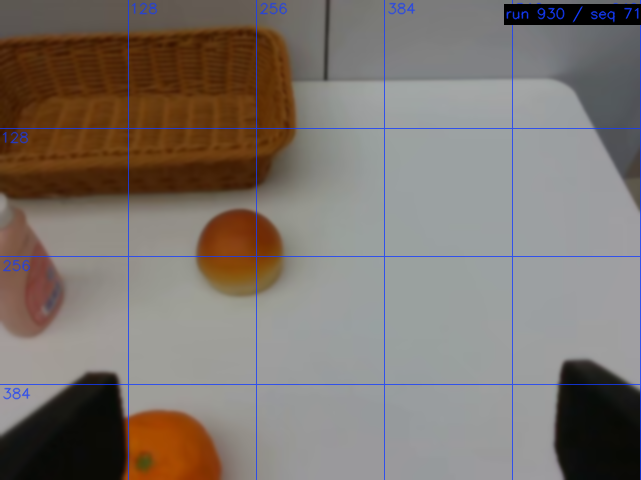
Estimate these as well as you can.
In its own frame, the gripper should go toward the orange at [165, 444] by 3 inches left and 6 inches down.
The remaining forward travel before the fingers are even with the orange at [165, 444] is 7 inches.
